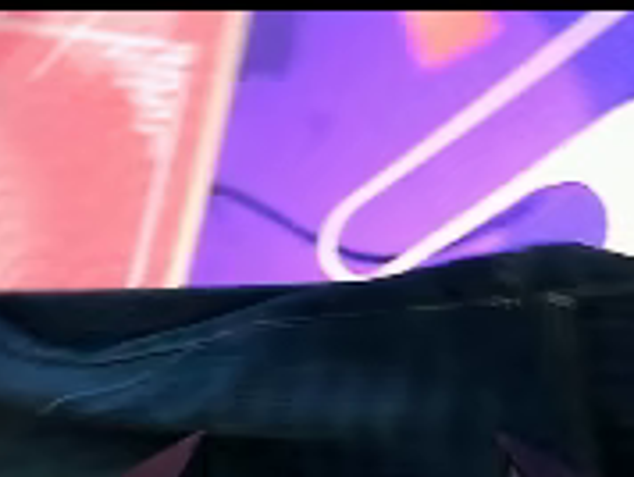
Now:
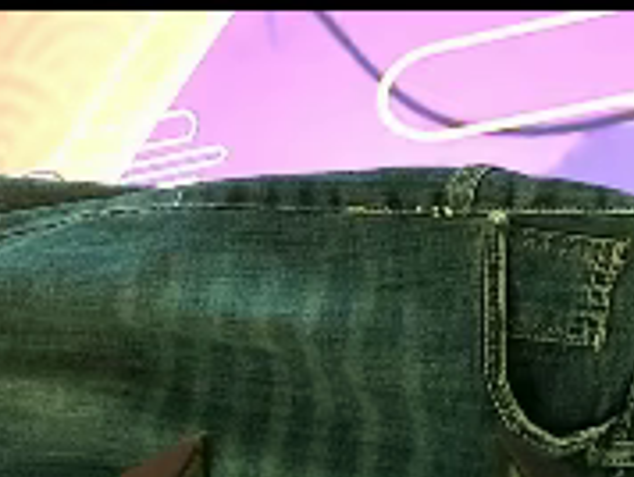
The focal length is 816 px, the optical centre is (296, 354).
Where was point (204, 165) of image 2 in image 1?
hidden
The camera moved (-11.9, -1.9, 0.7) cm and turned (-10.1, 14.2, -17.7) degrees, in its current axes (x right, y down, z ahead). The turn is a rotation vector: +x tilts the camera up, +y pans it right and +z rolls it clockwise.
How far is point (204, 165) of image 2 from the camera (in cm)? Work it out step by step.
In image 1: hidden, so can't triangulate
Depth by eye ≈ 45.8 cm
